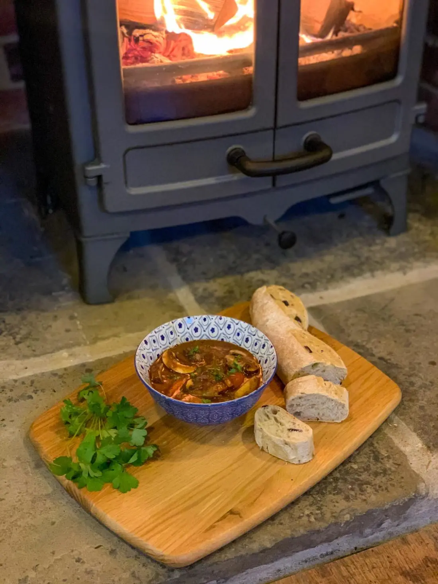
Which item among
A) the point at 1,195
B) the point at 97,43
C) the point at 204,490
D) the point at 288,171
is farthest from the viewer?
the point at 1,195

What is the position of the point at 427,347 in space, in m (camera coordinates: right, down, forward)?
(0.38, 0.10, 1.22)

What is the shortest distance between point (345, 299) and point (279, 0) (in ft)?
1.89

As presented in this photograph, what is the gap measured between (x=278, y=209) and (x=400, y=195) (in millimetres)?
337

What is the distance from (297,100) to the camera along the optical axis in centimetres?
125

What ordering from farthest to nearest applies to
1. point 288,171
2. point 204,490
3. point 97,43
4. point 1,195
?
point 1,195, point 288,171, point 97,43, point 204,490

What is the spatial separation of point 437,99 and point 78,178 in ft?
3.70

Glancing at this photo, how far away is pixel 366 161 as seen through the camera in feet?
4.62

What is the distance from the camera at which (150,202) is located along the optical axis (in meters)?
1.23

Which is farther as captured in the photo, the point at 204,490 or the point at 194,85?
the point at 194,85

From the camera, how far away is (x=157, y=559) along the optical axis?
819 millimetres

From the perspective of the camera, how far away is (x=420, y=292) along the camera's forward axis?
4.50 ft

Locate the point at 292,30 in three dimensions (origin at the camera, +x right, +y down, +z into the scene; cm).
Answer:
(13, -46, 116)

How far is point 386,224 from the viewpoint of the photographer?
1591 millimetres

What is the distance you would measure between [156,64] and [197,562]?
80cm

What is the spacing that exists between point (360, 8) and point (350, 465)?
879 mm

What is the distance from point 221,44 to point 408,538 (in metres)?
0.87

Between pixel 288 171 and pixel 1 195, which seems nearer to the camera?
pixel 288 171

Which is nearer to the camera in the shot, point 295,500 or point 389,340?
point 295,500

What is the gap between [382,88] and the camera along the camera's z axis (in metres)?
1.35

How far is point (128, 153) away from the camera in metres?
1.18

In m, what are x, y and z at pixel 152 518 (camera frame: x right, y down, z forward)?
(-0.08, 0.29, 0.84)

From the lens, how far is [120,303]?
4.40 feet
